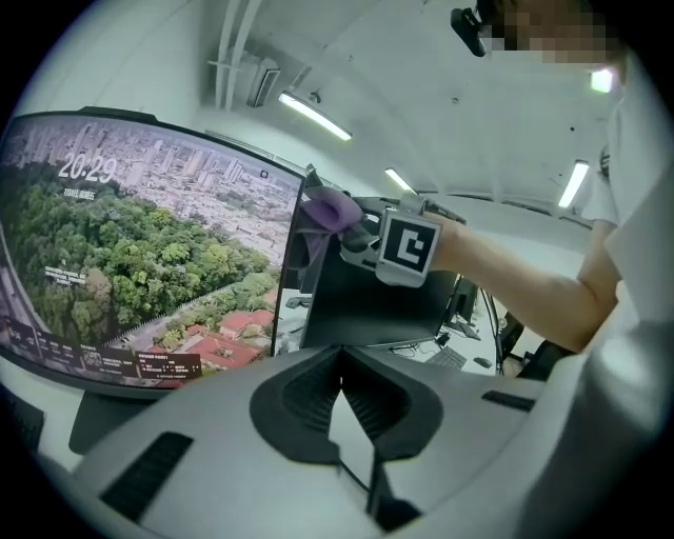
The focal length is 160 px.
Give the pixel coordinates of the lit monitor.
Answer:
[137, 252]

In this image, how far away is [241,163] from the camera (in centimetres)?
15.0

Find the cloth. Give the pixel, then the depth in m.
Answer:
[326, 212], 0.221 m

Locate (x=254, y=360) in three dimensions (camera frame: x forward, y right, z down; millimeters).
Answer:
(188, -119, 130)

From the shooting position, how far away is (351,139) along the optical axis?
2.841 meters

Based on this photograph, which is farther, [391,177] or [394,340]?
[391,177]

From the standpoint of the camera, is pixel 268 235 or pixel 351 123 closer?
pixel 268 235

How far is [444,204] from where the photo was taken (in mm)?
3810

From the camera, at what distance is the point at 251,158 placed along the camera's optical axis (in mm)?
155

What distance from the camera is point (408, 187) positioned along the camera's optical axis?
3.217 m

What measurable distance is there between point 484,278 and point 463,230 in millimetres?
55

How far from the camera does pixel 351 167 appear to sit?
3072 millimetres

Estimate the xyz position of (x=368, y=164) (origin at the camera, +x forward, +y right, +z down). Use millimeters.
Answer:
(3274, 657, -2378)

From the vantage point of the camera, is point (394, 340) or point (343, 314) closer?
point (343, 314)

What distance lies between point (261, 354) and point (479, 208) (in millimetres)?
4973

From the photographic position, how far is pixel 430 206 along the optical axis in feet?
0.619

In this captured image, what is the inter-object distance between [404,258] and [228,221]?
19.4 centimetres

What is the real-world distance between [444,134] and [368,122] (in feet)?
4.670

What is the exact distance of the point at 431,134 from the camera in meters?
2.120
